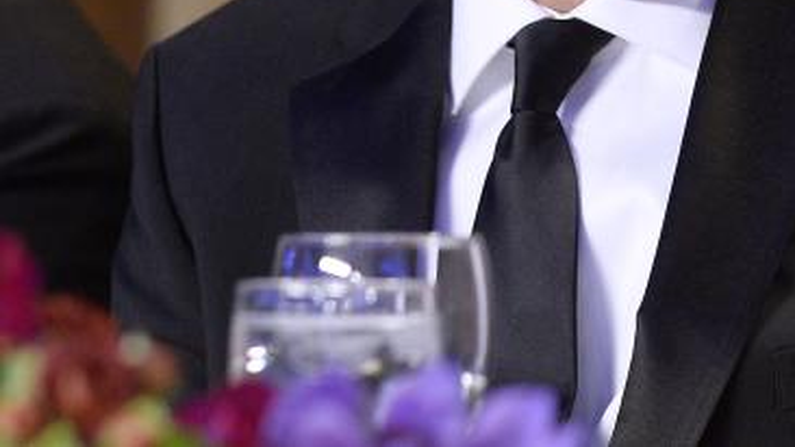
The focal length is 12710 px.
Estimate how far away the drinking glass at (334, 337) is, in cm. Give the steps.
Edge pixels: (228, 333), (441, 335)
Real span ≈ 6.7 cm
Span in the image = √((441 - 228)² + (335 - 333)²) = 213 px
Distance from the camera = focal length · real span / span in the image = 12710 · 6.7 / 213 = 399.8 cm
